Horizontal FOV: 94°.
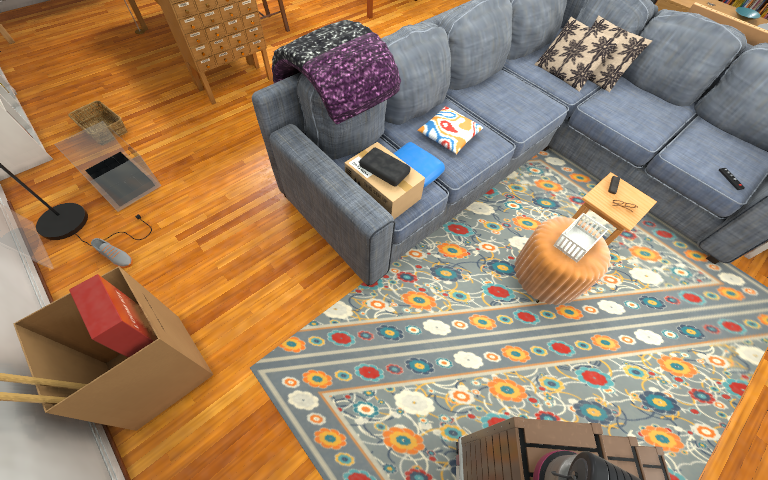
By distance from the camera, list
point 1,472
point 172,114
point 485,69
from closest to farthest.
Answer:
point 1,472
point 485,69
point 172,114

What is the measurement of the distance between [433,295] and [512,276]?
53.6 centimetres

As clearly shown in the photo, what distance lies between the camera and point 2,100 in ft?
8.28

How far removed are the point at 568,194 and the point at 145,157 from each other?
319.2 cm

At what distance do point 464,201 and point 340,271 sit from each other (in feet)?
3.03

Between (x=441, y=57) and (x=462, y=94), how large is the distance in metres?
0.39

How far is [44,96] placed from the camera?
305.6 cm

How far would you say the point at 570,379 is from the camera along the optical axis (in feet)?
6.47

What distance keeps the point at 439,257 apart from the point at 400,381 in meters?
0.82

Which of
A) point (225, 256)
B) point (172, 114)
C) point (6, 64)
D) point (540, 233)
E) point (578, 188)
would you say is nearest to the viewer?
point (540, 233)

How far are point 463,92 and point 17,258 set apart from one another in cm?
294.8

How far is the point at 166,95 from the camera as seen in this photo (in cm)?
313.4

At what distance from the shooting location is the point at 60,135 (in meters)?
2.81

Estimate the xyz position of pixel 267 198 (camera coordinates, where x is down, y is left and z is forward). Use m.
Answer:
(-0.294, 0.826, 2.567)

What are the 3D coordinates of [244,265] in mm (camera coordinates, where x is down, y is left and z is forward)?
(160, 874, 2268)

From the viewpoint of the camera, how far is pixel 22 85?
10.239 ft

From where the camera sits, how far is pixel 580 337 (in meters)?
2.10

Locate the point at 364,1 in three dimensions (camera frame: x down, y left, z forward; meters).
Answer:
(-2.782, 0.227, 4.221)

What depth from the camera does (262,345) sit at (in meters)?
2.00

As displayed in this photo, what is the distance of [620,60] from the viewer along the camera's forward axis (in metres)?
2.56

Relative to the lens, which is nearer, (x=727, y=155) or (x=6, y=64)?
(x=727, y=155)

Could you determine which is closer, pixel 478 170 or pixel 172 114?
pixel 478 170

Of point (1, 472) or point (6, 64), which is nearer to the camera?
point (1, 472)
